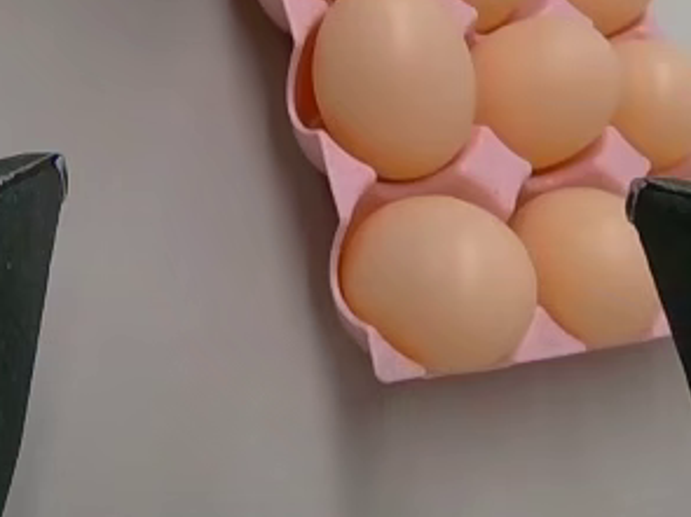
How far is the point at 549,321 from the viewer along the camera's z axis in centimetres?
22.3

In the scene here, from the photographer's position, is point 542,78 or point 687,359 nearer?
point 687,359

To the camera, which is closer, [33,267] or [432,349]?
[33,267]

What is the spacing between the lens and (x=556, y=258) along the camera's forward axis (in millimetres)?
223

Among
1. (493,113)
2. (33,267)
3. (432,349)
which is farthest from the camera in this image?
(493,113)

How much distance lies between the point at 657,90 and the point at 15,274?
214mm

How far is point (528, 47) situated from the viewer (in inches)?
9.41

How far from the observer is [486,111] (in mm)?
238

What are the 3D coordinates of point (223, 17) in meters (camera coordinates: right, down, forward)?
(-0.034, -0.068, 0.253)

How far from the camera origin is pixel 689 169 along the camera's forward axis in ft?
0.896

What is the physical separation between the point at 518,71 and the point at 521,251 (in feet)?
0.175

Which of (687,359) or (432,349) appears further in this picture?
(432,349)

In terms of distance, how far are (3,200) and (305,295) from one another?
14.7 centimetres

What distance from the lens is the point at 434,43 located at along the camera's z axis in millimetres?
215

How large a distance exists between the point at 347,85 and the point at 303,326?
57mm

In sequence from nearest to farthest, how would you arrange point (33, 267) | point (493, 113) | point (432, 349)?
1. point (33, 267)
2. point (432, 349)
3. point (493, 113)

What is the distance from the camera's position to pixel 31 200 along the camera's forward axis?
0.089 m

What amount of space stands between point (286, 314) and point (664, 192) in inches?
5.26

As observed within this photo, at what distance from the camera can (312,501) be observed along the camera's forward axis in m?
0.201

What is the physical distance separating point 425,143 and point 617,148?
0.069 m

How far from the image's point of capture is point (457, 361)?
20.4 cm

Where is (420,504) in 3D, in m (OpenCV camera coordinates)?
(0.016, 0.053, 0.213)

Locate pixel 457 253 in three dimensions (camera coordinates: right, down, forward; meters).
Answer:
(0.024, -0.002, 0.203)
